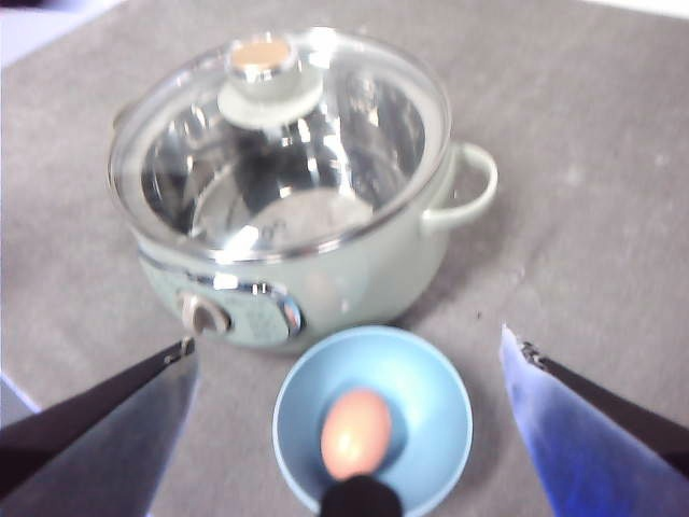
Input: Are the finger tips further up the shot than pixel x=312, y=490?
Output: Yes
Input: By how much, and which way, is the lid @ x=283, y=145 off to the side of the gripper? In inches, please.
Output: Left: 2.5 in
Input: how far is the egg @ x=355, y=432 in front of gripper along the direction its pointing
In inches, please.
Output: About 5.6 in
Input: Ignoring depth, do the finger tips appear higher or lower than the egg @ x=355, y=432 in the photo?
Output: Higher
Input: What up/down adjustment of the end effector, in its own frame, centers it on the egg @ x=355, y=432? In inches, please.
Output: Down: 5.6 in
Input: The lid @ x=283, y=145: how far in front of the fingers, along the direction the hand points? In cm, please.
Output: About 35.2 cm
